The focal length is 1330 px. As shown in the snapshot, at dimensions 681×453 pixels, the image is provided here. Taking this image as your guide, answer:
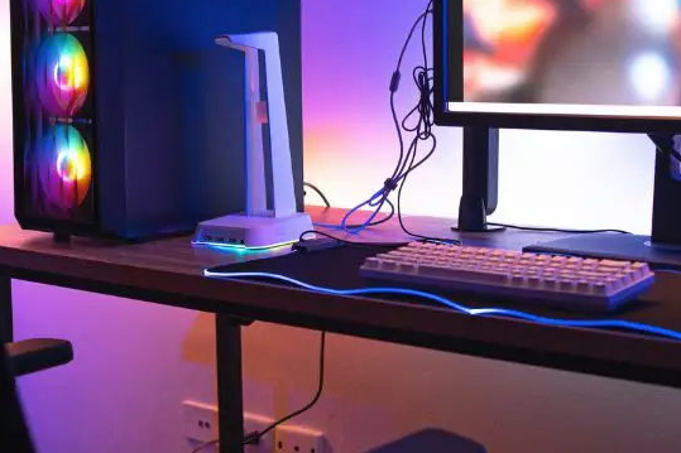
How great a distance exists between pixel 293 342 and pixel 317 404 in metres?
0.12

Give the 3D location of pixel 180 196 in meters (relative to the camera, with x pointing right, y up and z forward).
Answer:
(-0.24, 0.05, 1.98)

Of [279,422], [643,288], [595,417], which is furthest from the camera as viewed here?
[279,422]

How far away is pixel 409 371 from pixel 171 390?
605 mm

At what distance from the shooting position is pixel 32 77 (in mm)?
1935

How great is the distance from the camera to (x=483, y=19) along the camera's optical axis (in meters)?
1.86

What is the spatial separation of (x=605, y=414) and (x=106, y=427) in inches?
46.9

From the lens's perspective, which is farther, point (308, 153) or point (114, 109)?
point (308, 153)

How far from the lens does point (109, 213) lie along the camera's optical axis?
188 cm

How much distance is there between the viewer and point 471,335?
1.39 m

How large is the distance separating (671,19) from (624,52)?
0.25 feet

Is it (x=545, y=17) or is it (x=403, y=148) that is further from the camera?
(x=403, y=148)

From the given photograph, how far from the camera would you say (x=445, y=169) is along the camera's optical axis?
2.29 meters

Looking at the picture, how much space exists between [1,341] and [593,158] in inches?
55.0

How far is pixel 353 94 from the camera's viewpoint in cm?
239

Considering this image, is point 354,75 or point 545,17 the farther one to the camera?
point 354,75

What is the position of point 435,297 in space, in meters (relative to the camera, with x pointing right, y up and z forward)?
(0.10, -0.08, 1.44)

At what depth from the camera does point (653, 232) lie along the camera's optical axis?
70.1 inches

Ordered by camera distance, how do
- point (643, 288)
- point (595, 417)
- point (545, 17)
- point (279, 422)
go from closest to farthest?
point (643, 288) → point (545, 17) → point (595, 417) → point (279, 422)

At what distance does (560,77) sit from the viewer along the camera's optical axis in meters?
1.80

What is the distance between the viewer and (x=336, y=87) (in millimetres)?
2411

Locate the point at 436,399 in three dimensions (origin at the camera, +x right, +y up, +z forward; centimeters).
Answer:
(17, -30, 234)

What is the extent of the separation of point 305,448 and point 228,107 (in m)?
0.76
